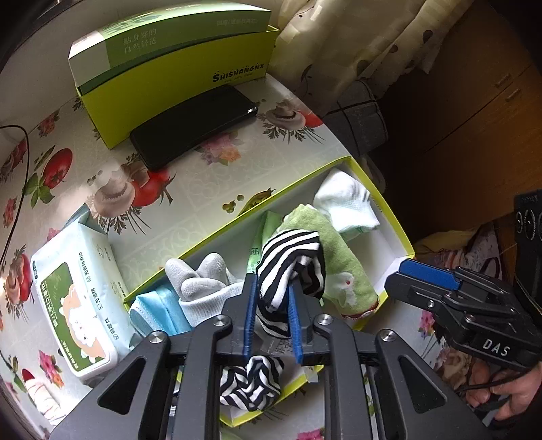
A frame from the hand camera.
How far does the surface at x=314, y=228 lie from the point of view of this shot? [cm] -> 16.1 cm.
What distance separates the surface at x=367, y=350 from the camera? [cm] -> 6.6 cm.
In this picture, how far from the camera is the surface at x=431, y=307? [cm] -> 9.5 cm.
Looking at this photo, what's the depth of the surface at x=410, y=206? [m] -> 0.816 m.
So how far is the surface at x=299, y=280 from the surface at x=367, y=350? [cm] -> 5.6 cm.
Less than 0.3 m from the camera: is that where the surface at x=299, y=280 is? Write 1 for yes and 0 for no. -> 1
